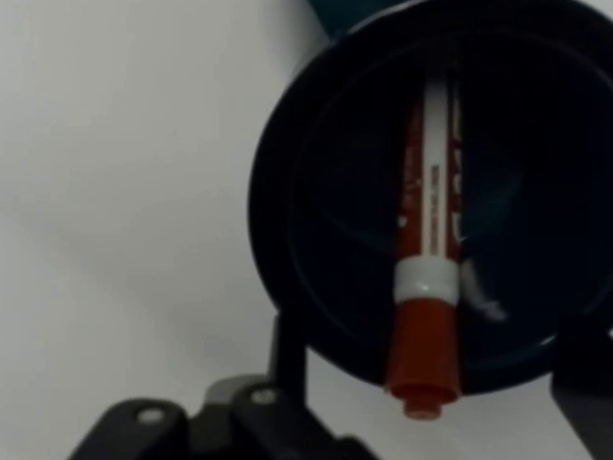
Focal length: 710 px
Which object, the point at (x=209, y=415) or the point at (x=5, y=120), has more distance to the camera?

The point at (x=5, y=120)

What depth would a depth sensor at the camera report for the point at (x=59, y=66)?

About 0.246m

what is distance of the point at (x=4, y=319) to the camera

About 0.276m

